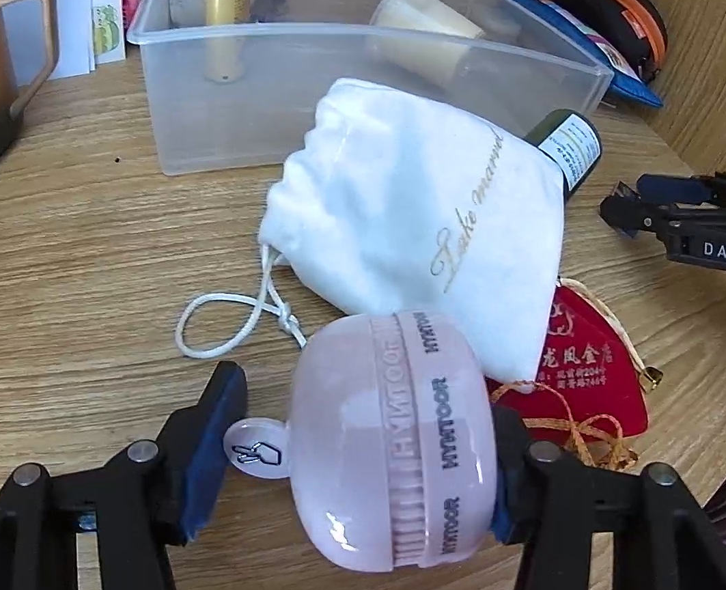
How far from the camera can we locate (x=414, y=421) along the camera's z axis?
74 millimetres

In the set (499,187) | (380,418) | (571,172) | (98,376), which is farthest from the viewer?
(571,172)

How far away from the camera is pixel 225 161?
0.18 metres

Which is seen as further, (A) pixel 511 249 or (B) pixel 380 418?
(A) pixel 511 249

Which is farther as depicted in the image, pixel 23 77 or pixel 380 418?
pixel 23 77

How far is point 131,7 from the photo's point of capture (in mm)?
212

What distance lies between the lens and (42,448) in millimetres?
99

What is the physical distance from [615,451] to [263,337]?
12.9cm

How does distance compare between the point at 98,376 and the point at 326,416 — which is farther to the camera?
the point at 98,376

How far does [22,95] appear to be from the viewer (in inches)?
6.04

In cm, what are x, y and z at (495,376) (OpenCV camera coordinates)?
(4.2, 2.6, 12.7)

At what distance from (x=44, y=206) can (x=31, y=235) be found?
0.02 m

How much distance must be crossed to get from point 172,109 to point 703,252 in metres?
0.25

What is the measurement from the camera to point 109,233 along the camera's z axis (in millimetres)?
152

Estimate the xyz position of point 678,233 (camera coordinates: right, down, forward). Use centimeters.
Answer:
(15.9, -2.7, 16.5)

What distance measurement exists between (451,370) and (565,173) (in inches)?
5.91

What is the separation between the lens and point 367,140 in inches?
5.46

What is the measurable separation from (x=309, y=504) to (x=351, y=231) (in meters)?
0.09

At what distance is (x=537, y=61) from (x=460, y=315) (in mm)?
146

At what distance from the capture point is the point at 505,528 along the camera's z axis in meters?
0.07

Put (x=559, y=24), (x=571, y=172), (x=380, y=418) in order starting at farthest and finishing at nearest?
(x=559, y=24)
(x=571, y=172)
(x=380, y=418)

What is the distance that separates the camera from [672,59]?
1.041 ft

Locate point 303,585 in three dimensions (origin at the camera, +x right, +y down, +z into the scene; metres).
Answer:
(-0.016, 0.084, 0.098)
